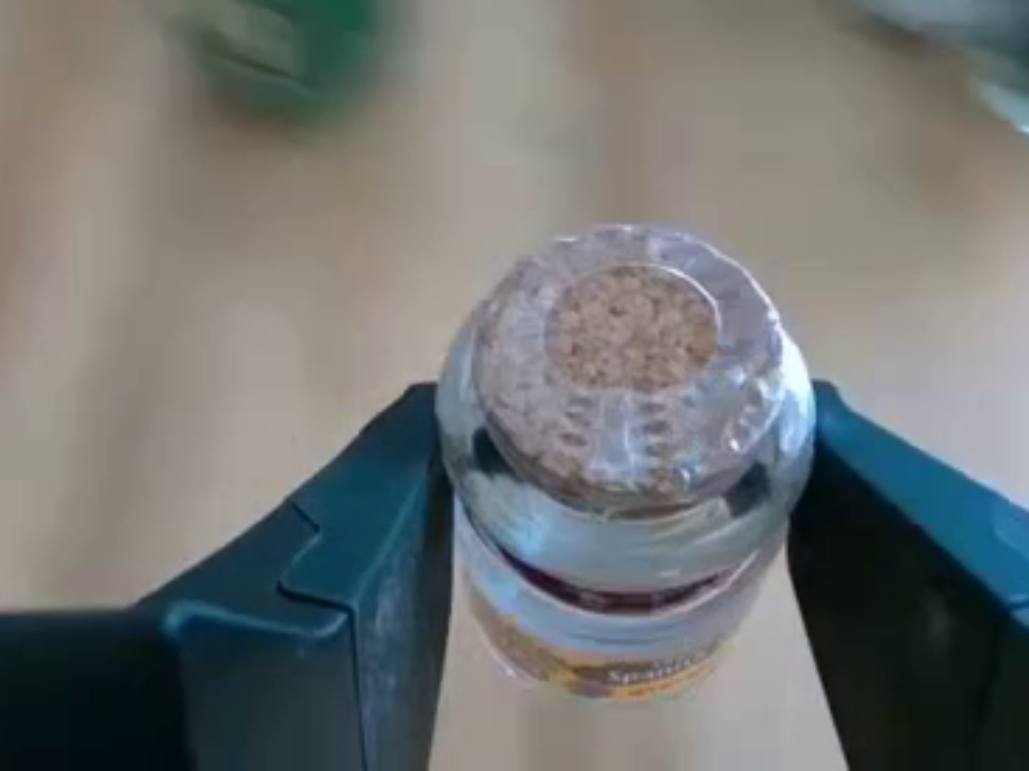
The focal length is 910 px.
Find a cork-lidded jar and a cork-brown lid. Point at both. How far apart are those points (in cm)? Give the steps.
Cork-lidded jar: pixel (623, 407), depth ≈ 8.3 cm
Cork-brown lid: pixel (632, 335), depth ≈ 8.8 cm
Gap in the image plane ≈ 0.6 cm
Depth gap = 8.8 − 8.3 = 0.5 cm
Total distance = √(gap in the image plane² + depth gap²) = √(0.6² + 0.5²) = 0.8 cm
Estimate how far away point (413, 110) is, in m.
0.236
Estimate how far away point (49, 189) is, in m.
0.215
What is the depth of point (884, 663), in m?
0.074
